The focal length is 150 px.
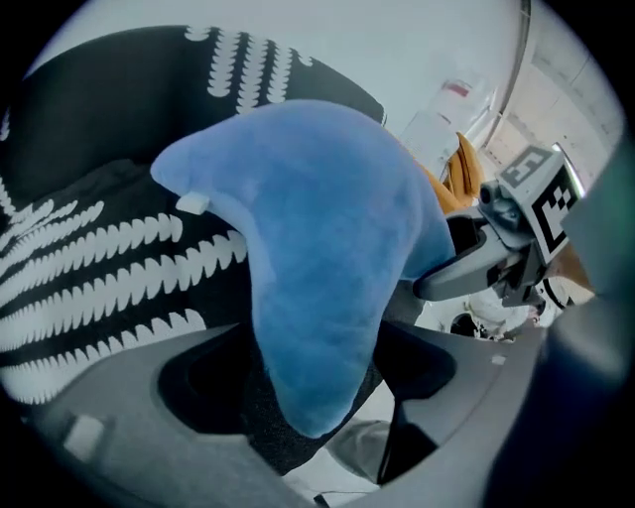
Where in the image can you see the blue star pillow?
[318, 247]

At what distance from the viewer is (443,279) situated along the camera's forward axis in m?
0.101
